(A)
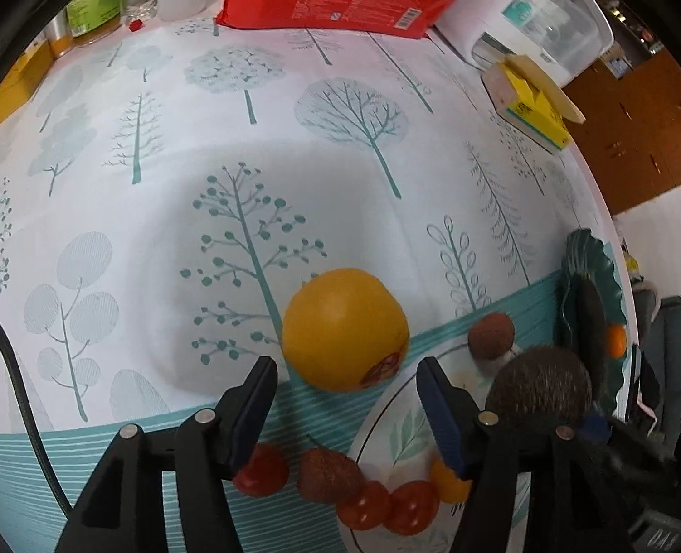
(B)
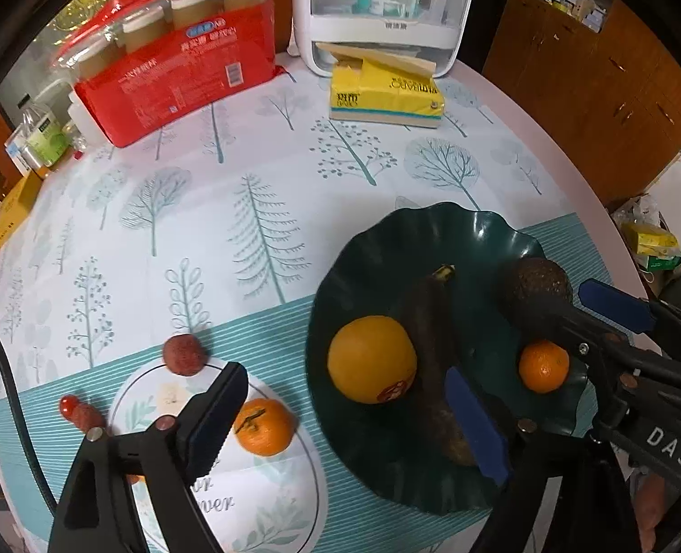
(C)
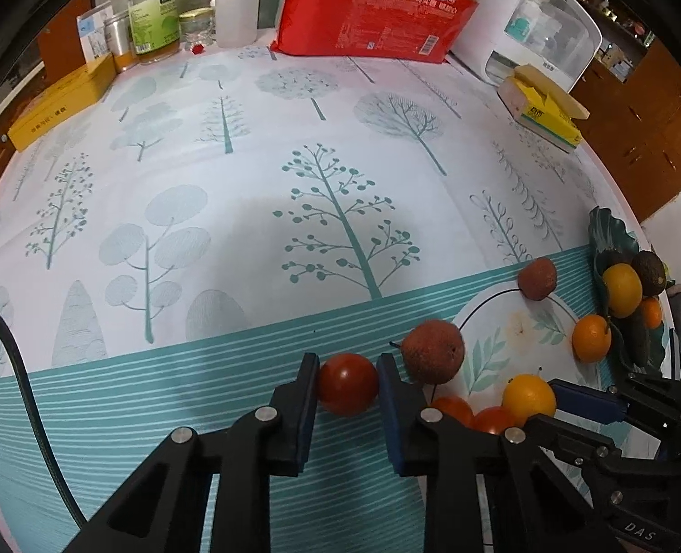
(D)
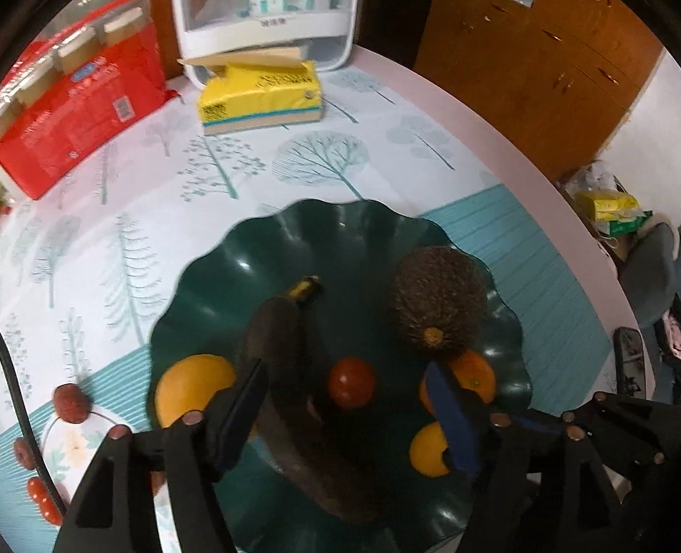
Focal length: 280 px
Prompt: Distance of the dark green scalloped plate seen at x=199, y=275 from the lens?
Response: about 15.9 cm

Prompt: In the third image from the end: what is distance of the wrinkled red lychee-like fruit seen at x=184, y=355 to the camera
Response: about 16.3 cm

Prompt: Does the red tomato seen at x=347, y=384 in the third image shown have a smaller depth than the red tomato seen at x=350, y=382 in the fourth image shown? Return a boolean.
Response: true

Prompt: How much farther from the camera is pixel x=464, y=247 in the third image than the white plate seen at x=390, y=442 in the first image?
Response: 4.4 cm

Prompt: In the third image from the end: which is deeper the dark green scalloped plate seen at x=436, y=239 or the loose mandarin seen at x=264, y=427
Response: the dark green scalloped plate

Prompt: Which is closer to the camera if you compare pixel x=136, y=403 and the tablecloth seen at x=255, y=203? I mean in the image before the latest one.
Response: pixel x=136, y=403

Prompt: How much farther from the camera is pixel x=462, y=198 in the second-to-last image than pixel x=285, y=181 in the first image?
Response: 4.3 cm

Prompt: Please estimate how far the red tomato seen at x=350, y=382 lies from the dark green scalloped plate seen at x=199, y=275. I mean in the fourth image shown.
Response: about 11.1 cm

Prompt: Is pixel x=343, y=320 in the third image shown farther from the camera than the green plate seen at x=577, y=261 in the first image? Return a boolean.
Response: false

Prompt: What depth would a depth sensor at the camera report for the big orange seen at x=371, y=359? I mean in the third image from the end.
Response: about 14.2 cm

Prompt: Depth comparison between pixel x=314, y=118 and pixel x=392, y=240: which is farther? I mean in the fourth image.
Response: pixel x=314, y=118

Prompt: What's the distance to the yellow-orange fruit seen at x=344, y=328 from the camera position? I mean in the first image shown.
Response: about 9.6 cm

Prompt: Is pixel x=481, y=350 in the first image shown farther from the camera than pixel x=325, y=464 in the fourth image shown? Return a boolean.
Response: true

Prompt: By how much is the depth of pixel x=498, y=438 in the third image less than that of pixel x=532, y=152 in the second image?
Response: 24.4 cm

